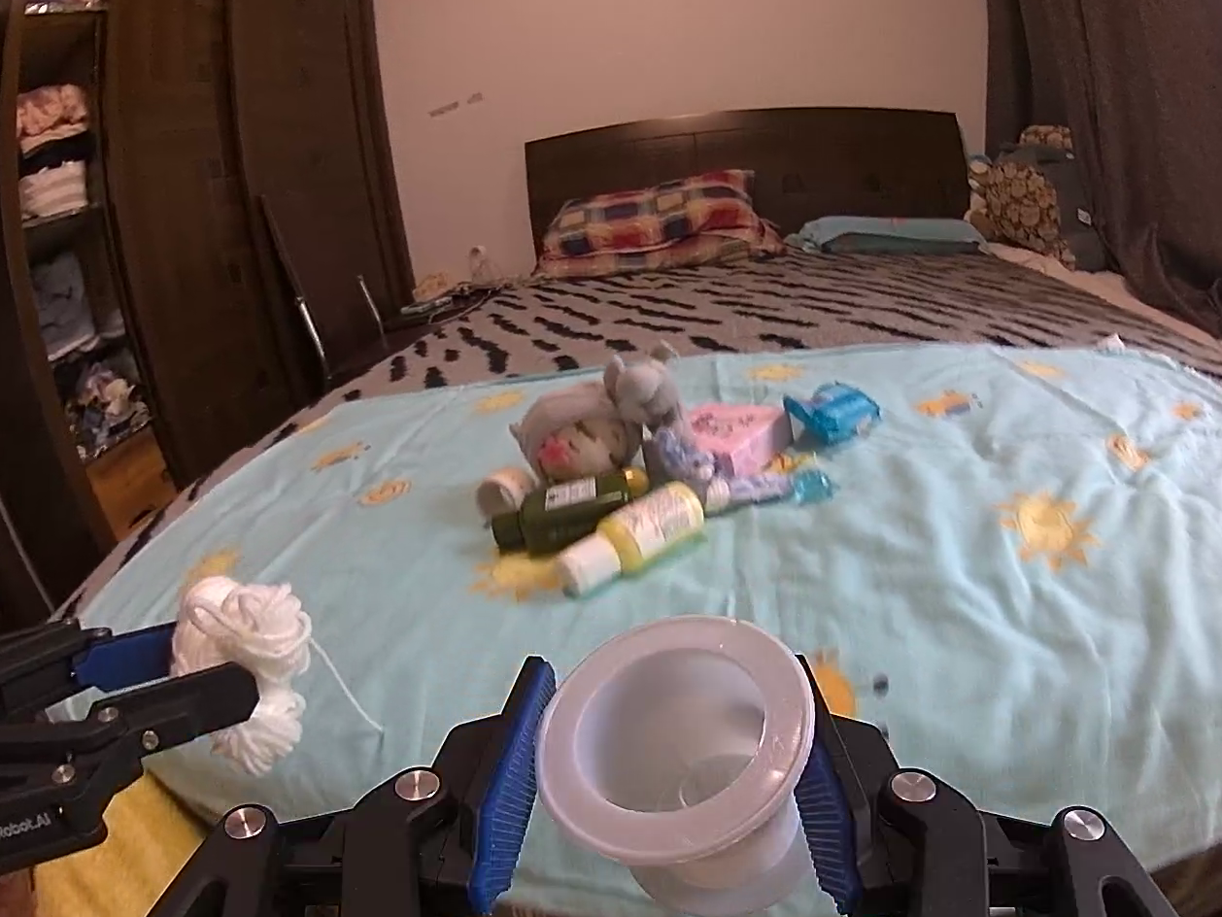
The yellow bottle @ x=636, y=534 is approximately 31 millimeters in width.
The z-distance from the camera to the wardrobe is 1229 millimeters.
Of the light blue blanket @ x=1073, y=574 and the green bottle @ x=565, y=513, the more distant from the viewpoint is the green bottle.
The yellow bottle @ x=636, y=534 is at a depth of 294 millimeters.
